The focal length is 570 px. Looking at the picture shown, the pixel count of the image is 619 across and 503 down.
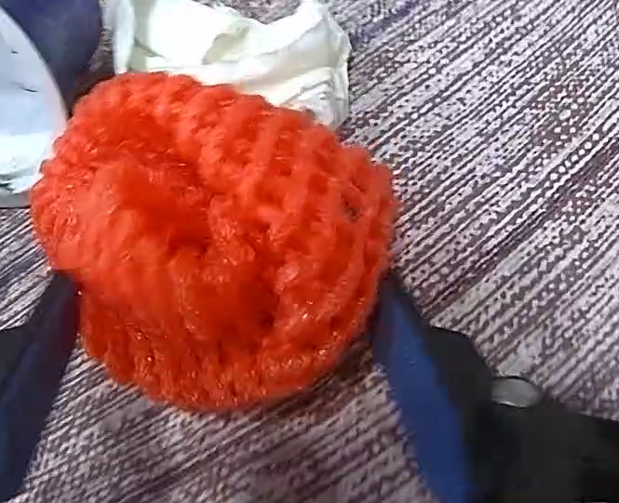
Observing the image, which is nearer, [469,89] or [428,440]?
[428,440]

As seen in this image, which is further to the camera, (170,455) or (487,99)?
(487,99)

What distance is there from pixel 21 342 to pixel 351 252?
6.0 cm

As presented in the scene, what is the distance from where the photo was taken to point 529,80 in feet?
0.51

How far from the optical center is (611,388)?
115 mm

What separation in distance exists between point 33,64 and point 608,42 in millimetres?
168

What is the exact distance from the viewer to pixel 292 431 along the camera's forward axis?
12.8 centimetres

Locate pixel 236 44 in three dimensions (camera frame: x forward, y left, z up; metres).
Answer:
(0.155, 0.020, 0.059)

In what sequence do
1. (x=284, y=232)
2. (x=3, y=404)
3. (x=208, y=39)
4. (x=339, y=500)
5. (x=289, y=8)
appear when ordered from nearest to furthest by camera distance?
1. (x=3, y=404)
2. (x=284, y=232)
3. (x=339, y=500)
4. (x=208, y=39)
5. (x=289, y=8)

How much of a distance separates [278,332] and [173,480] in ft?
0.18

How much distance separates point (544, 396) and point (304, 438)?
0.06 metres

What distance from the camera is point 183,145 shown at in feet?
0.35

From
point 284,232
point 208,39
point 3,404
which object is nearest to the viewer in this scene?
point 3,404

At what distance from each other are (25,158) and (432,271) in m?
0.14

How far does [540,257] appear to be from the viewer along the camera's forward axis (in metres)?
0.13

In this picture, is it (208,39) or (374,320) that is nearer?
(374,320)

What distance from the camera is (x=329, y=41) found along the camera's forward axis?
0.499 feet

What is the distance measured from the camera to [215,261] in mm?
99

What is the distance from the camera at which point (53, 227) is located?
0.354 feet

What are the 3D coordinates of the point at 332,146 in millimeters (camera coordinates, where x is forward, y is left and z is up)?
(109, -5, 20)

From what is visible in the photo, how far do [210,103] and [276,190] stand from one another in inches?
0.95

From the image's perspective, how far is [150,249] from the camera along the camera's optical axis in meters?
0.10

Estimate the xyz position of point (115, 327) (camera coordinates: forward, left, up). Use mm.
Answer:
(113, 39, -17)
